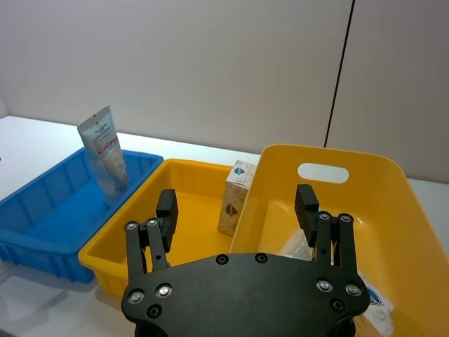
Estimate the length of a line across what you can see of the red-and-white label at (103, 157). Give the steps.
Physical size ≈ 5.2 cm
Opposite edges: (90, 161), (122, 152)
Size in pixels = √((122 - 90)² + (161 - 152)²) = 33 px
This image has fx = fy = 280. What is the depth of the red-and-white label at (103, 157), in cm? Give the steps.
Distance = focal length · physical size / size in pixels = 280 · 5.2 / 33 = 44.1 cm
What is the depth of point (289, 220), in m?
0.429
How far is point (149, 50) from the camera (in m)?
0.615
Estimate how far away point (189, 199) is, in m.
0.507
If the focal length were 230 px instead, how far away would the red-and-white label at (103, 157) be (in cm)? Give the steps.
Distance = focal length · physical size / size in pixels = 230 · 5.2 / 33 = 36.2 cm
